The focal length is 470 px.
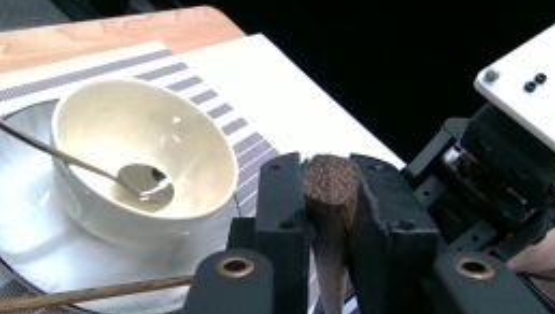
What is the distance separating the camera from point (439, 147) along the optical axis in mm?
230

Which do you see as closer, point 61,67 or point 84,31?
point 61,67

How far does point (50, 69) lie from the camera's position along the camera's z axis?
402 millimetres

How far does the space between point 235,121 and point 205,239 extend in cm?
17.3

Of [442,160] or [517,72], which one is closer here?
[517,72]

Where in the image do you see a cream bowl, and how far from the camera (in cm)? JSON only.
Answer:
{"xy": [140, 151], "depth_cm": 35.0}

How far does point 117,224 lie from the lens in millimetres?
269

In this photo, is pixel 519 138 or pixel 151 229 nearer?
pixel 519 138

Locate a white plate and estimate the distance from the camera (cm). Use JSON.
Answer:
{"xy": [13, 222], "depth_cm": 28.3}

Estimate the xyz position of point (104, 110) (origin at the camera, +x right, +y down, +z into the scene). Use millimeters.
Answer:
(-119, -32, 323)

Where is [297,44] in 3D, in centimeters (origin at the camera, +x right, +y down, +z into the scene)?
(6.4, -35.0, 145.7)

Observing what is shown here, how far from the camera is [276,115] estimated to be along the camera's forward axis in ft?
1.776

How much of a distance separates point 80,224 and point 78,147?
56mm

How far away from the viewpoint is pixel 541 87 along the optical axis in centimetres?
18.1

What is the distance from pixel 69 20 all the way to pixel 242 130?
1.311 m

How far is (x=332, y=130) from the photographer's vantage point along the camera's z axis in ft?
1.925

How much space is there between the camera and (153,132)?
350mm

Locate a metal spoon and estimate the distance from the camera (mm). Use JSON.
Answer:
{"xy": [59, 155], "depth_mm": 245}

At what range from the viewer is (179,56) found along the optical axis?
1.694ft

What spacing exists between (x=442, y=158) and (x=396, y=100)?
3.811 feet
